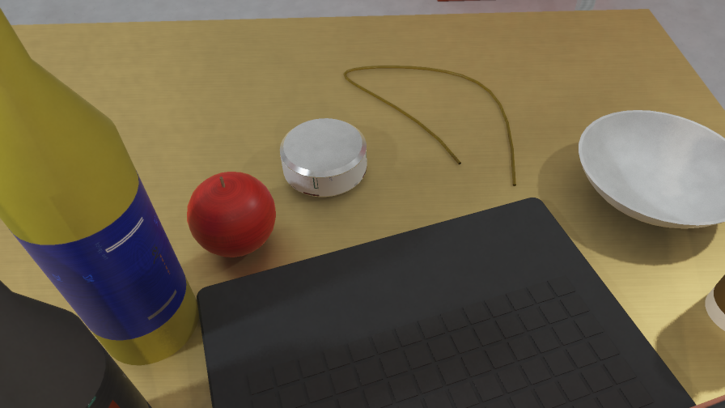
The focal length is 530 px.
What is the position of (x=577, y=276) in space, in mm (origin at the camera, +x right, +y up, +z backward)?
(177, -60, -440)

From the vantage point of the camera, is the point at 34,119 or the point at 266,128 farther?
the point at 266,128

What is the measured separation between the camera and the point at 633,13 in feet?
2.436

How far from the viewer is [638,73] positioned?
648mm

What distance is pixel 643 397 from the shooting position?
14.61 inches

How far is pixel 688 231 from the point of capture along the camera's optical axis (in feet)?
1.589

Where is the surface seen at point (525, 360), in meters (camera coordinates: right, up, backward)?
(0.119, -0.115, -0.392)

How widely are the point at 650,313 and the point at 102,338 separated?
16.52 inches

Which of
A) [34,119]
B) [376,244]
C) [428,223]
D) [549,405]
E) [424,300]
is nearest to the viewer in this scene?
[34,119]

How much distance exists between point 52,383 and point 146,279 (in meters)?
0.108

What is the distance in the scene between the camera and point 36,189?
0.268 metres

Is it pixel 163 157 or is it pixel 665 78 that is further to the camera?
pixel 665 78

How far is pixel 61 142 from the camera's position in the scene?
26.8 centimetres

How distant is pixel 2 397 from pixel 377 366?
0.231 metres

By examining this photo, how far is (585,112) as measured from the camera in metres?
0.600

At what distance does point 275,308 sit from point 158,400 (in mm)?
106

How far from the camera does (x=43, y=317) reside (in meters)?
0.248
